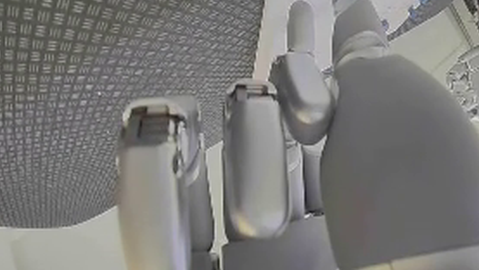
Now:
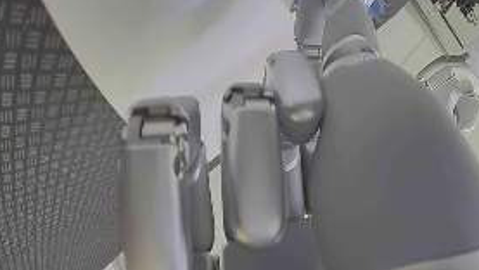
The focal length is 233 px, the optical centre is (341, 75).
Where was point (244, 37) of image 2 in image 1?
out of view
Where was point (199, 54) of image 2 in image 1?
out of view
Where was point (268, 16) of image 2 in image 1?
out of view
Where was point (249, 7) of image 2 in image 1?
out of view
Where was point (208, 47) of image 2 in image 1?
out of view
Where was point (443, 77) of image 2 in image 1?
out of view
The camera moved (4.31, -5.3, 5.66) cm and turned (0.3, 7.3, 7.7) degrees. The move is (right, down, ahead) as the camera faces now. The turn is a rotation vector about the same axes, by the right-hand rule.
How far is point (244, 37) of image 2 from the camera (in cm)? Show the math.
Match in image 1: out of view, so can't triangulate
Estimated depth ≈ 15.0 cm
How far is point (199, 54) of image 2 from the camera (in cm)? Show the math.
Match in image 1: out of view, so can't triangulate
Estimated depth ≈ 12.3 cm
